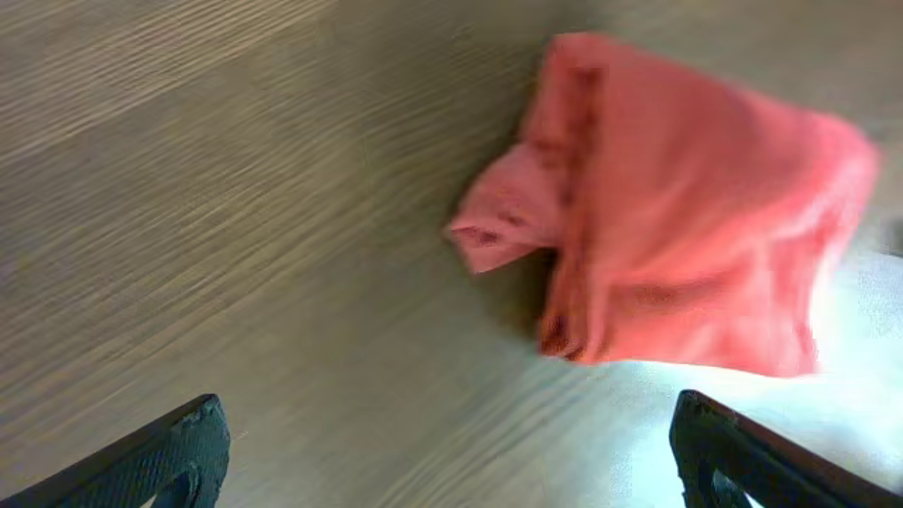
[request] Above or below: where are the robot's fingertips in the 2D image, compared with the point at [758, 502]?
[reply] above
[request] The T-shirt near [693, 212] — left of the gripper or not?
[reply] nope
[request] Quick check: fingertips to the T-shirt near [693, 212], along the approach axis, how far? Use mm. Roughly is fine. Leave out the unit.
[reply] 175
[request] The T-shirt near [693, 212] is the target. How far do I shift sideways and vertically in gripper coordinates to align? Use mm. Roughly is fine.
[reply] right 137, down 21
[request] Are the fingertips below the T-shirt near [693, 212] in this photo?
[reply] yep
